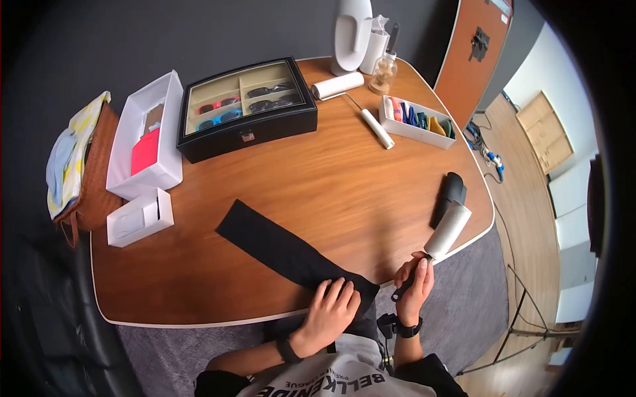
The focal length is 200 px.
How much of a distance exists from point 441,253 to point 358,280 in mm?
178

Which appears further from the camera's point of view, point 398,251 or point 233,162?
point 233,162

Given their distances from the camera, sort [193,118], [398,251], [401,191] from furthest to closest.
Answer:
[193,118]
[401,191]
[398,251]

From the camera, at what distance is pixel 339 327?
0.296 m

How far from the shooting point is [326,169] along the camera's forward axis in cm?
45.3

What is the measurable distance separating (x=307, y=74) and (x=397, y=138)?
1.185 ft

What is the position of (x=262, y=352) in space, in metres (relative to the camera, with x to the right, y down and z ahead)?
(-0.058, 0.274, 0.305)

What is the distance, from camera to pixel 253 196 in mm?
444

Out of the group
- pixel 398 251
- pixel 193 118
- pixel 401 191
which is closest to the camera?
pixel 398 251

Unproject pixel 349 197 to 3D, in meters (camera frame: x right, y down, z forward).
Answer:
(0.121, -0.019, 0.437)

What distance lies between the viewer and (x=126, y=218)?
41.2 cm

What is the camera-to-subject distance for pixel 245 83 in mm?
504

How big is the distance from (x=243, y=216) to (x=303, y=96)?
0.306 meters

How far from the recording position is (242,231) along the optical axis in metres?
0.420

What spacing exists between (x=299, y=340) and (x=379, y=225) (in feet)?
0.943

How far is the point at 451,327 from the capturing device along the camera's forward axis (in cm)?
81.7

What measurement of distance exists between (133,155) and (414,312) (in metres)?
0.818

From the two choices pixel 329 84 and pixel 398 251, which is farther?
pixel 329 84

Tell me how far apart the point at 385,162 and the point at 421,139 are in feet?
0.435

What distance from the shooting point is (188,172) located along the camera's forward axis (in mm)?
475

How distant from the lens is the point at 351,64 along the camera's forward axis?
18.56 inches

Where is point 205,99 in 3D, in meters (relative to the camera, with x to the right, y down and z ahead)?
(-0.278, -0.336, 0.532)
